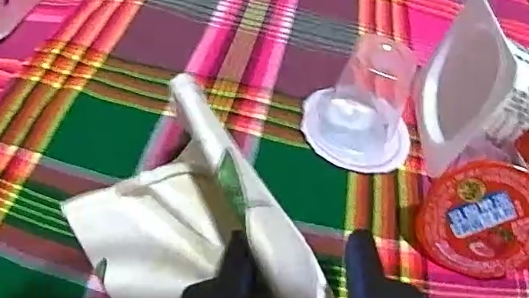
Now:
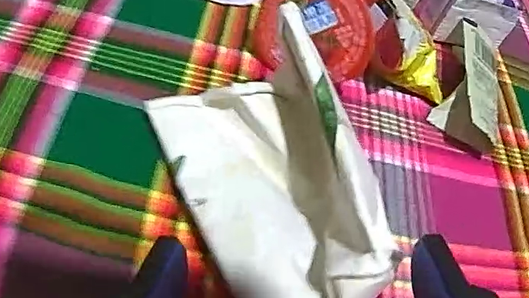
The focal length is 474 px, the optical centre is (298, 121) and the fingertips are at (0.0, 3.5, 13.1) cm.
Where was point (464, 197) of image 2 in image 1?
out of view
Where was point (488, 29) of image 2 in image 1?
out of view
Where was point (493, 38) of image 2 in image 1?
out of view
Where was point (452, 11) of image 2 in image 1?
out of view
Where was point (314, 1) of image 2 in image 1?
[491, 194]
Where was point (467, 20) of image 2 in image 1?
out of view
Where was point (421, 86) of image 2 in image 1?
out of view
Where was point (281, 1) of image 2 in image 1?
[452, 194]
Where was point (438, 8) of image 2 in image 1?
out of view
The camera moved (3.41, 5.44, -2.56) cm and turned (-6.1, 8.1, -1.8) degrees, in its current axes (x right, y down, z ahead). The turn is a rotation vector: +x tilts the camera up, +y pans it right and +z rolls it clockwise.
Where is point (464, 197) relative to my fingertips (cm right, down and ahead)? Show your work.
Same point in image 1: out of view, so can't triangulate
Depth ~ 18.4 cm
Right of the camera ~ 6.8 cm
Down from the camera ~ 3.1 cm
Offset = (right, down, depth) - fingertips = (6.8, 3.1, 18.4) - (0.0, 3.5, 13.1) = (6.8, -0.4, 5.3) cm
Would the fingertips close on that exact spot? no
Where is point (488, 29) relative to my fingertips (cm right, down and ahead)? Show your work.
Same point in image 1: out of view, so can't triangulate
Depth ~ 25.1 cm
Right of the camera ~ 10.8 cm
Down from the camera ~ -5.2 cm
Offset = (right, down, depth) - fingertips = (10.8, -5.2, 25.1) - (0.0, 3.5, 13.1) = (10.8, -8.7, 12.0) cm
Would the fingertips close on that exact spot? no
